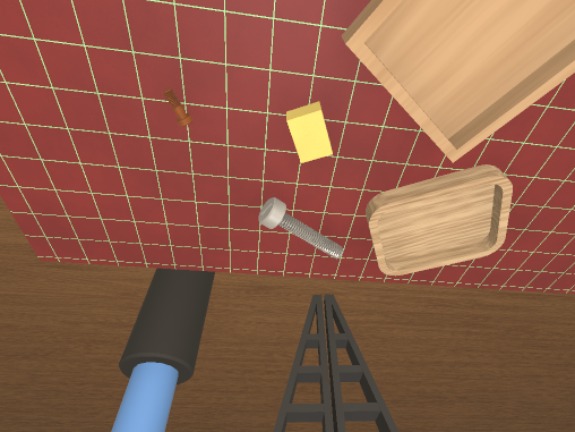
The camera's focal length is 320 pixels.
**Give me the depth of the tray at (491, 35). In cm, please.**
18

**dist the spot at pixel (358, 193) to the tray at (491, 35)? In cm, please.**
12

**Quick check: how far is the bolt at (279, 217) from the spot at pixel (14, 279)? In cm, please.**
195

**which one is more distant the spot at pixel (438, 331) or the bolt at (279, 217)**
spot at pixel (438, 331)

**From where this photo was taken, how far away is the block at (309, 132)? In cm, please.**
20

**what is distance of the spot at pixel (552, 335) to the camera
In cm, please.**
200

